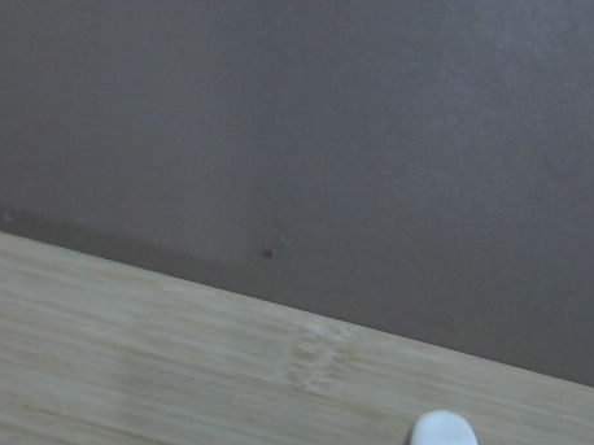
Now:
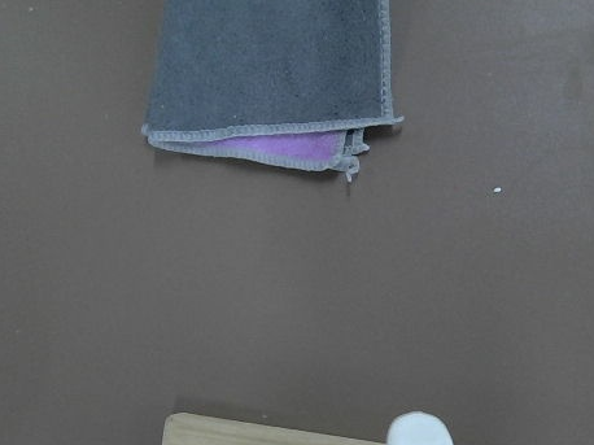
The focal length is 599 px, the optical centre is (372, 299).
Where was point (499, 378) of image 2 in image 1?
[428, 202]
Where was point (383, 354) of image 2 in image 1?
[235, 137]
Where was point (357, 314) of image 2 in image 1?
[198, 60]
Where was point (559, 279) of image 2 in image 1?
[550, 51]
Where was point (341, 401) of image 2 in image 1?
[150, 208]
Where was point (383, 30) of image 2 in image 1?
out of view
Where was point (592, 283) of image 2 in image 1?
out of view
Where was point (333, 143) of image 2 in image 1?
out of view
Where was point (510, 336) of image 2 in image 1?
[456, 135]
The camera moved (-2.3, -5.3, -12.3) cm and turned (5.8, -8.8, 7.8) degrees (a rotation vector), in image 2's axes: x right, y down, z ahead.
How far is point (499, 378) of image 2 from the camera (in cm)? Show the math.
In image 1: (428, 202)
Lens distortion: small
With the camera's turn undone = (428, 202) rotated by (-5.8, 8.8, -7.8) degrees = (512, 249)
Shift in y = 249 − 378 = -129 px
Pixels from centre = 249 − 299 = -50 px
Depth = (focal length × move down − pixels from centre × move ahead) / shift = (599 × (-5.3) − (-50) × (-12.3)) / (-129) = (-3174.7 − 615) / (-129) = -3789.7 / (-129) = 29.4 cm
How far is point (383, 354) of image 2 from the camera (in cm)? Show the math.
In image 1: (235, 137)
Lens distortion: small
With the camera's turn undone = (235, 137) rotated by (-5.8, 8.8, -7.8) degrees = (315, 217)
Shift in y = 217 − 354 = -137 px
Pixels from centre = 217 − 299 = -82 px
Depth = (focal length × move down − pixels from centre × move ahead) / shift = (599 × (-5.3) − (-82) × (-12.3)) / (-137) = (-3174.7 − 1008.6) / (-137) = -4183.3 / (-137) = 30.5 cm
